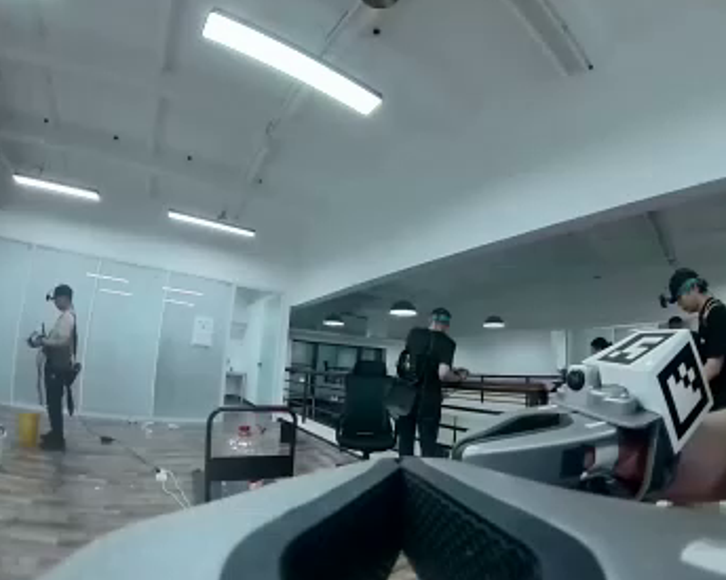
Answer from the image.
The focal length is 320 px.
Prompt: i need the depth for the surface at (281,190)
Give it in m. Format: JSON
Response: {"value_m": 5.14}

Prompt: i need the depth for the surface at (518,167)
Give it in m. Format: JSON
Response: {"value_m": 2.50}

Prompt: i need the depth for the surface at (596,311)
Give it in m. Format: JSON
Response: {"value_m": 3.88}

Prompt: i need the depth for the surface at (349,313)
Give it in m. Format: JSON
Response: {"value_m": 6.12}

Prompt: i need the depth for the surface at (634,203)
Give it in m. Format: JSON
Response: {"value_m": 1.69}

Prompt: i need the depth for the surface at (452,74)
Give it in m. Format: JSON
Response: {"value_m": 2.64}

Prompt: Determine whether the surface at (190,264) is positioned at a distance of less than 10 m from the camera. Format: JSON
Response: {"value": true}

Prompt: The surface at (634,203) is how far from the surface at (190,264) in m? Format: JSON
Response: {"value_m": 6.05}

